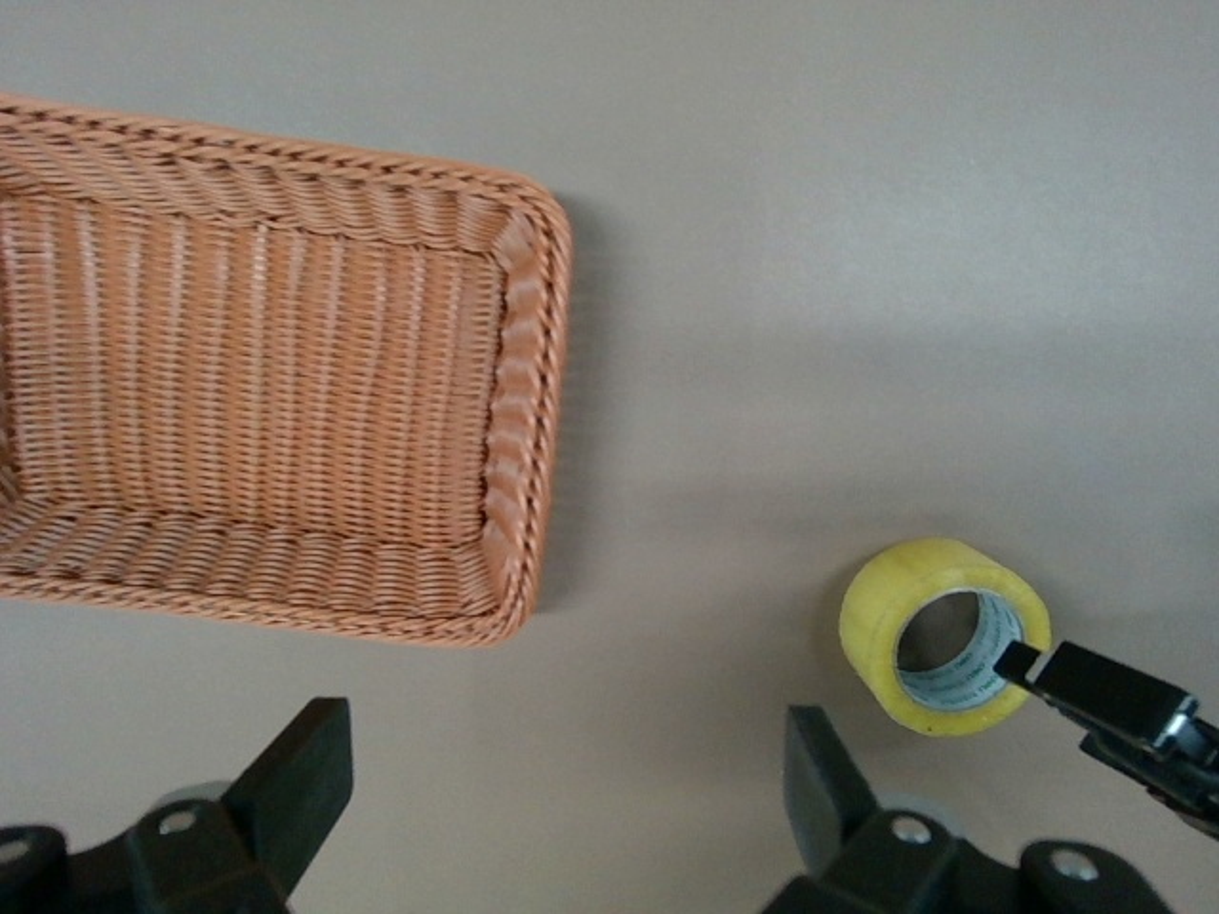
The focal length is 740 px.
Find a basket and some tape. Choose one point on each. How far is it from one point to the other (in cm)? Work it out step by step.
Basket: pixel (280, 351), depth ≈ 41.8 cm
Tape: pixel (955, 699), depth ≈ 45.1 cm
Offset across the image ≈ 45.0 cm
Depth offset = 45.1 − 41.8 = 3.3 cm
Total distance = √(offset across the image² + depth offset²) = √(45.0² + 3.3²) = 45.1 cm
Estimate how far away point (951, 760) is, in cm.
50.3
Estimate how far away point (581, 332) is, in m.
0.43
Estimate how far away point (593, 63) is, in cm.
39.8
